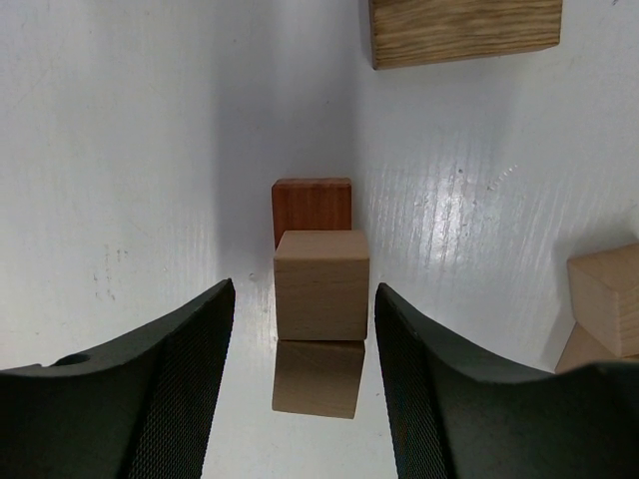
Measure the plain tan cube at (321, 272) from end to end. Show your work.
True size ≈ 3.8 cm
Opposite edges: (321, 232), (321, 339)
Size in pixels = 339 - 232 = 107 px
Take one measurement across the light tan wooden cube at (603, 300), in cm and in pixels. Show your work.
True size ≈ 3.6 cm
Opposite edges: (603, 252), (603, 344)
Size in pixels = 344 - 252 = 92 px
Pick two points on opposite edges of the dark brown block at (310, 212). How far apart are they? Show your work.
True size ≈ 2.9 cm
Opposite edges: (273, 213), (351, 212)
Size in pixels = sqrt((351 - 273)^2 + (213 - 212)^2) = 78 px
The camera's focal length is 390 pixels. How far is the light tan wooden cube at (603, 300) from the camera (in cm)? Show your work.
Depth = focal length * true size / size in pixels = 390 * 3.6 / 92 = 15.3 cm
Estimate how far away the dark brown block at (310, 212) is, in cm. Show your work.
Depth = focal length * true size / size in pixels = 390 * 2.9 / 78 = 14.5 cm
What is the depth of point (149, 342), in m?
0.09
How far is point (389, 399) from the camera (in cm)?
11.3
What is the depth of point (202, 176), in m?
0.16
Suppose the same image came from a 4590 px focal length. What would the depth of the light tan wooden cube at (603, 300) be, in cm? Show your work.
Depth = focal length * true size / size in pixels = 4590 * 3.6 / 92 = 179.6 cm
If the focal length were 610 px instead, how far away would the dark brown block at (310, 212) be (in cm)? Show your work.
Depth = focal length * true size / size in pixels = 610 * 2.9 / 78 = 22.7 cm
